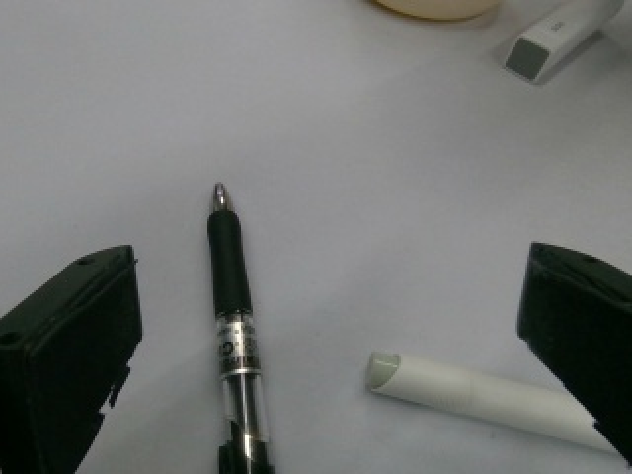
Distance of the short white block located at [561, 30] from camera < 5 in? No.
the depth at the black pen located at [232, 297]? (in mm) 132 mm.
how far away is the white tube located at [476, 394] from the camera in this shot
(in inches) 5.0 in.
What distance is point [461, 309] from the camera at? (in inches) 6.0 in.
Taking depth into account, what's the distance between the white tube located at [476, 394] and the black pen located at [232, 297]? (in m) 0.077 m.
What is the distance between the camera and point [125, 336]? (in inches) 3.1 in.
